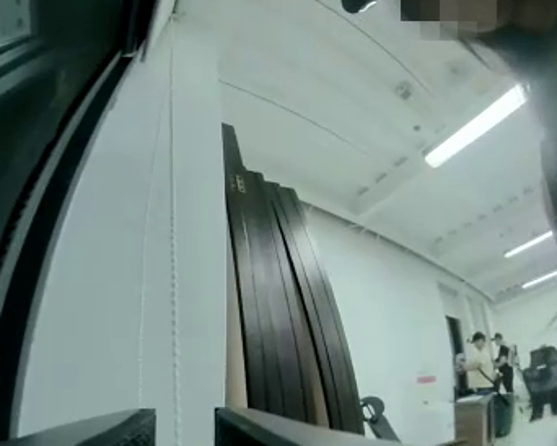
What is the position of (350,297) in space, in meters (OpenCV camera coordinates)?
(0.705, 0.662, 2.345)

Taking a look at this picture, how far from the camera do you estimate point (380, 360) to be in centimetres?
216.8

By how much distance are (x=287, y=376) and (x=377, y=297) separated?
2.41 metres

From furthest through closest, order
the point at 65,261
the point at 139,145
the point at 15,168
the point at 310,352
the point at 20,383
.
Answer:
the point at 310,352
the point at 139,145
the point at 65,261
the point at 15,168
the point at 20,383

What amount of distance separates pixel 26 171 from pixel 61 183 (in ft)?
0.19

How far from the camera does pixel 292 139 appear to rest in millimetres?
2140

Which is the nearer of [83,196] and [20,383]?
[20,383]

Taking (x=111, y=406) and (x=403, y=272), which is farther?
(x=403, y=272)

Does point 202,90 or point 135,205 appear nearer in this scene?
point 135,205

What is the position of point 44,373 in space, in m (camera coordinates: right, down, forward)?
(-0.233, 0.150, 0.141)

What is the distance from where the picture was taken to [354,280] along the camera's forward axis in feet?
8.27

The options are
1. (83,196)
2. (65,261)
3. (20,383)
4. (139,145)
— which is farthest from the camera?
(139,145)

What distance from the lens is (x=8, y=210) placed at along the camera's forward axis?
155 millimetres

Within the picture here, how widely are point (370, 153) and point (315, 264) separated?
1.90 m

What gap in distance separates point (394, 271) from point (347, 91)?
219.4 centimetres

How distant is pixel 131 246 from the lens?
29.1 cm

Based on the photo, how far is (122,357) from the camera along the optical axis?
0.685 ft

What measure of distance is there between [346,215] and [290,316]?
7.699 ft

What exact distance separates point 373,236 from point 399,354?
1.41 meters

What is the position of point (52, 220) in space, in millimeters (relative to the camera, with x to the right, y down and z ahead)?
(-262, -19, 215)

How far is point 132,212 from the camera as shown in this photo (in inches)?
12.68

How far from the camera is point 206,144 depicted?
0.51 m

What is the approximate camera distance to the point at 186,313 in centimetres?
28.9
